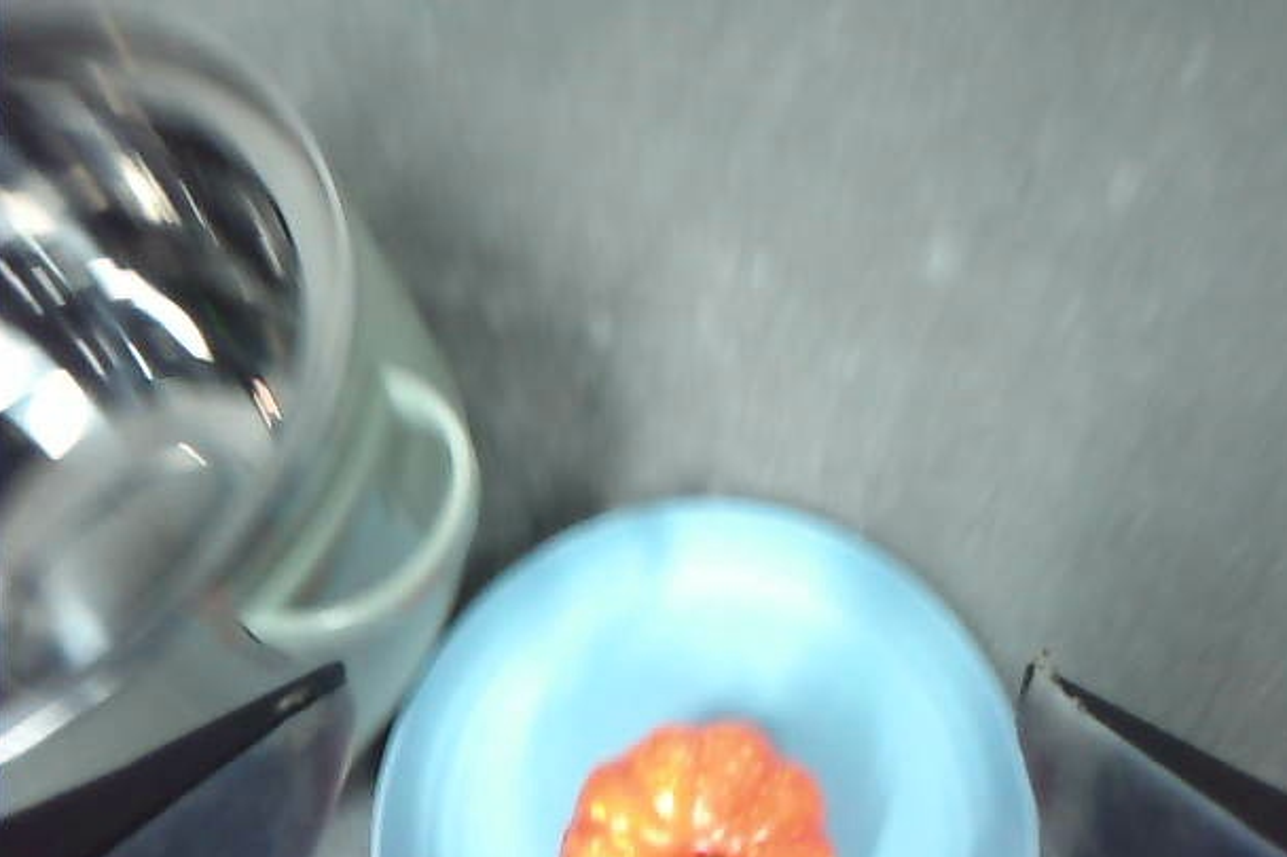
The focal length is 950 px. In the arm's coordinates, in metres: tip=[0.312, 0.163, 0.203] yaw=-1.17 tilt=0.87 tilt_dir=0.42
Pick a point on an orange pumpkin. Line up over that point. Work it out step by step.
Orange pumpkin: pixel (699, 855)
Going straight down, the gripper lands at: (693, 845)
Error right in the picture ≈ 0.001 m
Error up in the picture ≈ -0.003 m
Picture right, in the arm's axes = (cos(yaw), sin(yaw)) = (cos(-1.17), sin(-1.17)) = (0.390, -0.921)
Picture up, in the arm's axes = (-sin(yaw), cos(yaw)) = (0.921, 0.390)
Move = error right × picture right + error up × picture up = 0.001 × (0.390, -0.921) + (-0.003) × (0.921, 0.390) = (-0.002, -0.002) m
Goal = tip + move = (0.312, 0.163) + (-0.002, -0.002) = (0.310, 0.161) m
Distance to move = √((-0.002)² + (-0.002)²) = 0.003 m
Lined up already (within 0.02 m)? 0.003 < 0.02, so yes
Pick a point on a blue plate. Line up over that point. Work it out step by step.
Blue plate: pixel (506, 807)
Going straight down, the gripper lands at: (693, 845)
Error right in the picture ≈ -0.062 m
Error up in the picture ≈ 0.021 m
Picture right, in the arm's axes = (cos(yaw), sin(yaw)) = (cos(-1.17), sin(-1.17)) = (0.390, -0.921)
Picture up, in the arm's axes = (-sin(yaw), cos(yaw)) = (0.921, 0.390)
Move = error right × picture right + error up × picture up = -0.062 × (0.390, -0.921) + 0.021 × (0.921, 0.390) = (-0.005, 0.065) m
Goal = tip + move = (0.312, 0.163) + (-0.005, 0.065) = (0.307, 0.228) m
Distance to move = √((-0.005)² + 0.065²) = 0.065 m
Lined up already (within 0.02 m)? 0.065 ≥ 0.02, so no
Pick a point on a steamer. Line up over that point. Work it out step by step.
Steamer: pixel (356, 530)
Going straight down, the gripper lands at: (693, 845)
Error right in the picture ≈ -0.085 m
Error up in the picture ≈ 0.066 m
Picture right, in the arm's axes = (cos(yaw), sin(yaw)) = (cos(-1.17), sin(-1.17)) = (0.390, -0.921)
Picture up, in the arm's axes = (-sin(yaw), cos(yaw)) = (0.921, 0.390)
Move = error right × picture right + error up × picture up = -0.085 × (0.390, -0.921) + 0.066 × (0.921, 0.390) = (0.028, 0.104) m
Goal = tip + move = (0.312, 0.163) + (0.028, 0.104) = (0.340, 0.267) m
Distance to move = √(0.028² + 0.104²) = 0.108 m
Lined up already (within 0.02 m)? 0.108 ≥ 0.02, so no
